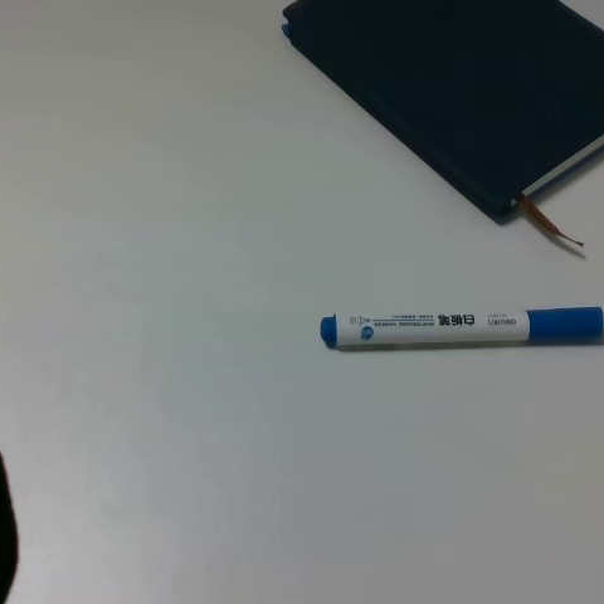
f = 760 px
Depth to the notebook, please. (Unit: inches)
18.6 inches
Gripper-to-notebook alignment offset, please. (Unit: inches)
4.9 inches to the right and 0.4 inches up
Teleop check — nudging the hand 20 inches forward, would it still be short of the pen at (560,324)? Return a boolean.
False
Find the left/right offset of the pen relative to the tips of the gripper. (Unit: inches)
5.1 inches to the right
